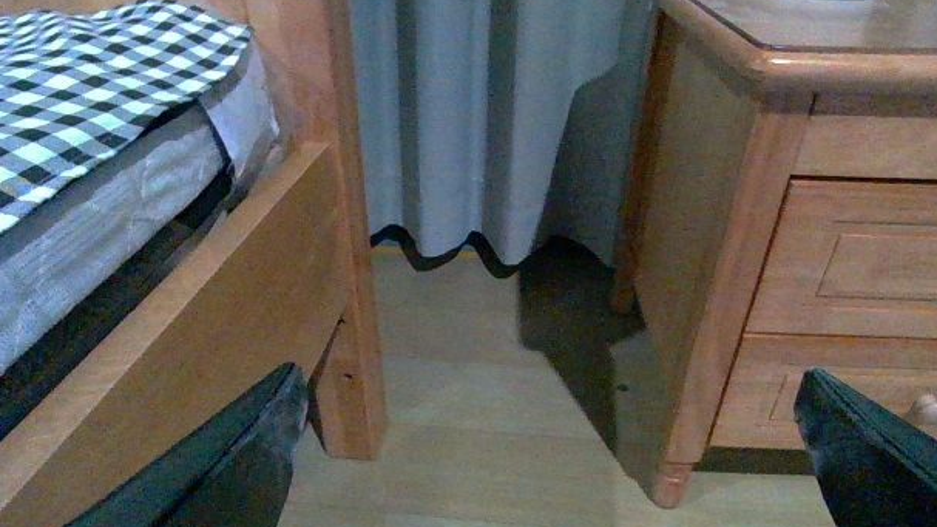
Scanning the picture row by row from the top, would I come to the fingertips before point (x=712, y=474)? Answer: Yes.
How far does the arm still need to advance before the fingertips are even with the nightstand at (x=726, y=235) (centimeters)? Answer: That'd be 32.9 centimeters.
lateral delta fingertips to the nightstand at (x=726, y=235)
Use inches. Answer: For the nightstand at (x=726, y=235): 6.5 inches right.
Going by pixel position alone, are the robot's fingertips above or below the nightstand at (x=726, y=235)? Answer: The robot's fingertips appear below the nightstand at (x=726, y=235) in the 2D image.
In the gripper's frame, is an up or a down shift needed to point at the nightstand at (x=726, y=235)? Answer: It's down.
